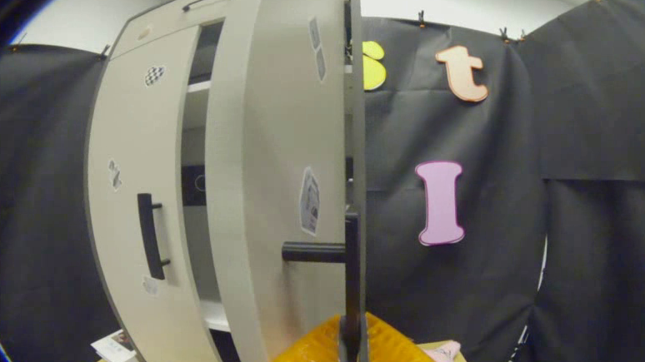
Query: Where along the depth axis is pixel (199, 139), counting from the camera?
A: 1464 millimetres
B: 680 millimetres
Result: B
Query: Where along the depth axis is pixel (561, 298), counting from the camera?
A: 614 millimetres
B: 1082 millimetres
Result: A
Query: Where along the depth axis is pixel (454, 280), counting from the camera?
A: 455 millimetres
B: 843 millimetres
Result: B
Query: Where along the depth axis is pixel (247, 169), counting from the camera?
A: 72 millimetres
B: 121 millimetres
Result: B
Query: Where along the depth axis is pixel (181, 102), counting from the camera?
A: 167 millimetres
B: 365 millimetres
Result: B
